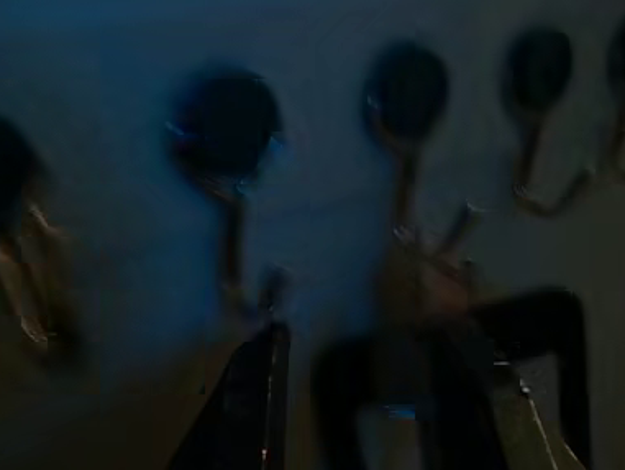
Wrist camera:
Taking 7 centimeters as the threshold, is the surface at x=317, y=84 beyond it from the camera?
yes
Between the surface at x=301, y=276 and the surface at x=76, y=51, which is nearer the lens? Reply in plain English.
Comparing how far the surface at x=76, y=51 and the surface at x=301, y=276 are from the camera, the nearer is the surface at x=76, y=51.
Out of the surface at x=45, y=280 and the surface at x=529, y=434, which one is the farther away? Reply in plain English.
Comparing how far the surface at x=45, y=280 and the surface at x=529, y=434 are from the camera, the farther is the surface at x=45, y=280.
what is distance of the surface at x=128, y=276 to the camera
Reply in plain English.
The picture puts the surface at x=128, y=276 at a depth of 11.0 centimeters.
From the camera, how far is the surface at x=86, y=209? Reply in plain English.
From the lens, the surface at x=86, y=209 is about 10.4 centimeters away.
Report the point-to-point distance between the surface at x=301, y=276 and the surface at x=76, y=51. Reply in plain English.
The segment joining the surface at x=301, y=276 and the surface at x=76, y=51 has a length of 5.6 centimeters.
